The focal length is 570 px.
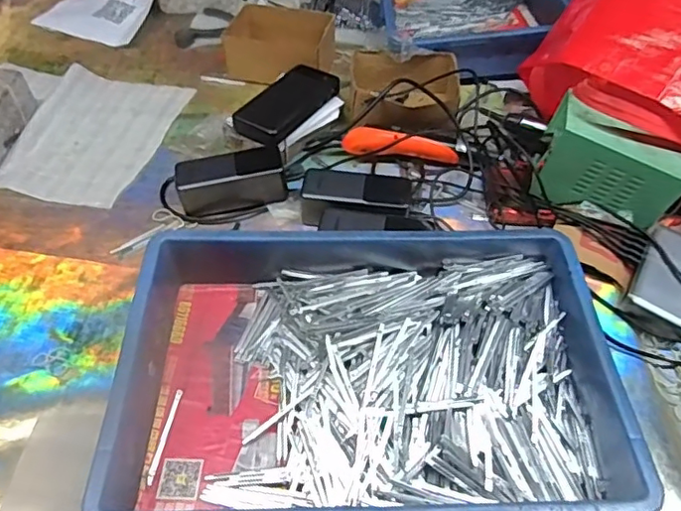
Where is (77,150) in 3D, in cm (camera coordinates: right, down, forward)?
(-35.3, -14.1, 77.7)

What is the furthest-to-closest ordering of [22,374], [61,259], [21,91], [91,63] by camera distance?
[91,63] > [21,91] > [61,259] > [22,374]

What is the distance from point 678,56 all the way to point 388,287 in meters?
0.420

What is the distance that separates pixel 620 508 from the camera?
16.05 inches

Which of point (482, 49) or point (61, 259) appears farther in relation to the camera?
point (482, 49)

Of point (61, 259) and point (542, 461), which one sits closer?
point (542, 461)

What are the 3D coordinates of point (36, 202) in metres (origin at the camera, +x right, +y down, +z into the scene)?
(-0.377, -0.065, 0.715)

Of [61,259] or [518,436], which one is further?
[61,259]

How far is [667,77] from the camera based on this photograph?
2.098 feet

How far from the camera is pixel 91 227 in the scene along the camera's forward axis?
27.19 inches

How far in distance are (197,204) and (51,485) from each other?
34.2cm

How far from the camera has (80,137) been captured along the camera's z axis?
0.791 meters

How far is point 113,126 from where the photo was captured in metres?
0.808

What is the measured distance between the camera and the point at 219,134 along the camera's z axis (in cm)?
80.0

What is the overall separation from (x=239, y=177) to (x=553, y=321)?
387 millimetres

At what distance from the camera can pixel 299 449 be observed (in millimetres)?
501

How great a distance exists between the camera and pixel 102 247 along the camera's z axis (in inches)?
26.41

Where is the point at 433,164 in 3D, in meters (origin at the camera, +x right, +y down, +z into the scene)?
(0.125, -0.122, 0.764)

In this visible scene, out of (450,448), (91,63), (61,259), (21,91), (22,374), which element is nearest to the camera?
(450,448)

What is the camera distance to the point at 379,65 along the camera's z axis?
2.755 ft

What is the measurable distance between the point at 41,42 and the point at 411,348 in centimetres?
81.5

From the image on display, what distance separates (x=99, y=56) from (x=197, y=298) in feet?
1.735

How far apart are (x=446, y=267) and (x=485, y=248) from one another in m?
0.046
